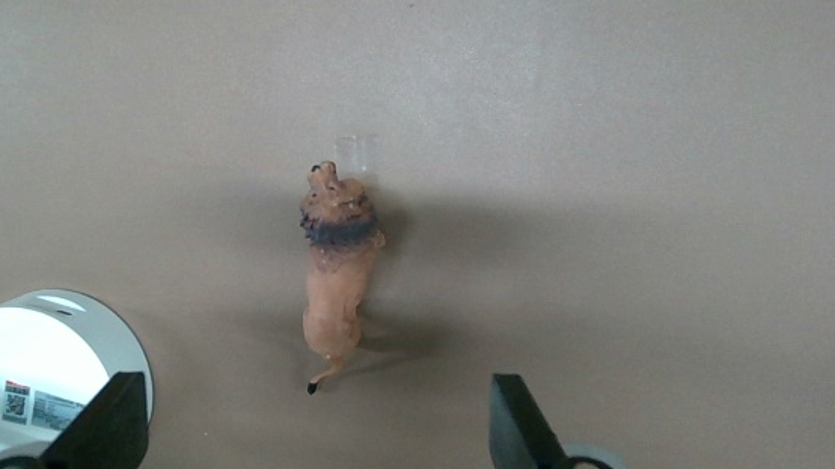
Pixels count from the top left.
To bring the fingertips to the lion, the gripper must move 0 centimetres right, 3 centimetres up and 8 centimetres forward.
